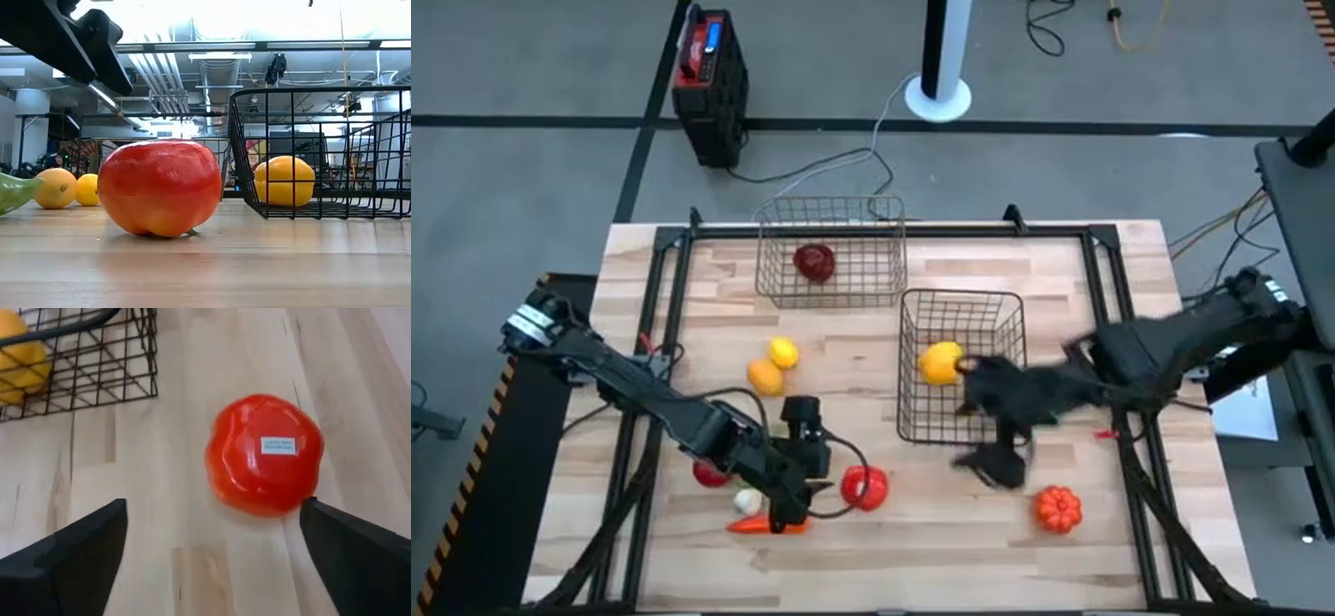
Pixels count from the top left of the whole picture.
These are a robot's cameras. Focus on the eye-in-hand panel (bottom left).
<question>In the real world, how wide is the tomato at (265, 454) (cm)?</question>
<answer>Looks like 7.0 centimetres.</answer>
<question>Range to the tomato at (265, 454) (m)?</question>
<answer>Somewhere near 0.165 metres.</answer>
